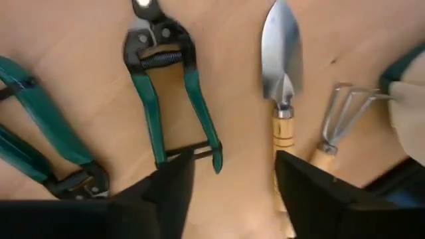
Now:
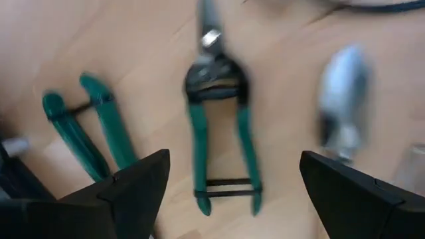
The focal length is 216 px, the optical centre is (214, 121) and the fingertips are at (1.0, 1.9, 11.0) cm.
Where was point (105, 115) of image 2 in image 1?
[33, 104]
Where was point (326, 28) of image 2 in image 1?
out of view
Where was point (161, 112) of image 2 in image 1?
[100, 89]
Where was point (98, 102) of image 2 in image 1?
[18, 89]
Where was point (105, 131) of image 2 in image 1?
[36, 122]
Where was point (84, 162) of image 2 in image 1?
[17, 163]
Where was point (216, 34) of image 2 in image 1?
out of view
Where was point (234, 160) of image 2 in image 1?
[188, 125]
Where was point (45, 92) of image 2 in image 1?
out of view
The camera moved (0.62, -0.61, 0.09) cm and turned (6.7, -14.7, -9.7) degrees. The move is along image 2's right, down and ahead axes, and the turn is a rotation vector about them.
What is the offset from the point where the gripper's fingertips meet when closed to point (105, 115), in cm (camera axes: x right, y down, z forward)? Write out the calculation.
In image 1: (33, 104)
Lens distortion: small, but there's too little parallax to triangulate reliably
Depth: about 16.3 cm
Right of the camera = (x - centre x) * depth / focal length = (105 - 214) * 16.3 / 216 = -8.2 cm
Down from the camera = (y - centre y) * depth / focal length = (115 - 121) * 16.3 / 216 = -0.5 cm
Offset = (right, down, depth) - fingertips = (-8.2, -0.5, 16.3) - (1.0, 1.9, 11.0) = (-9.2, -2.4, 5.3) cm
Between the fingers? no
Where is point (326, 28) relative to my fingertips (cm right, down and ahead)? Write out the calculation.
In image 1: out of view, so can't triangulate
Depth: about 13.1 cm
Right of the camera = (x - centre x) * depth / focal length = (326 - 214) * 13.1 / 216 = 6.8 cm
Down from the camera = (y - centre y) * depth / focal length = (28 - 121) * 13.1 / 216 = -5.6 cm
Offset = (right, down, depth) - fingertips = (6.8, -5.6, 13.1) - (1.0, 1.9, 11.0) = (5.8, -7.5, 2.1) cm
Between the fingers? no
